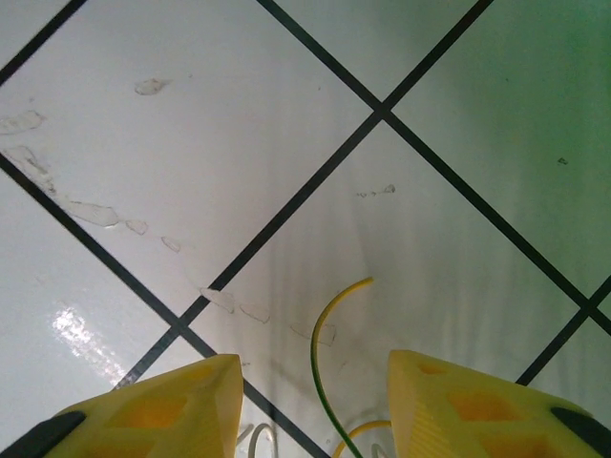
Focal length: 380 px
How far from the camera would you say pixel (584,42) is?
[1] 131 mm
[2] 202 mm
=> [1]
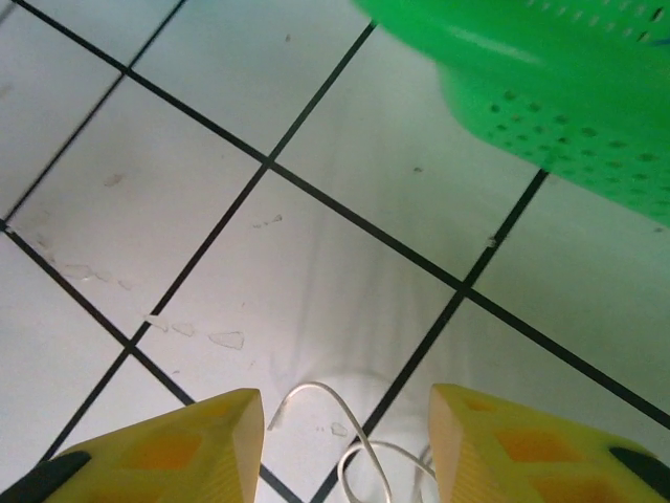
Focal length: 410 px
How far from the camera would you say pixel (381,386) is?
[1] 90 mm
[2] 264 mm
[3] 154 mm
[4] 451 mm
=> [3]
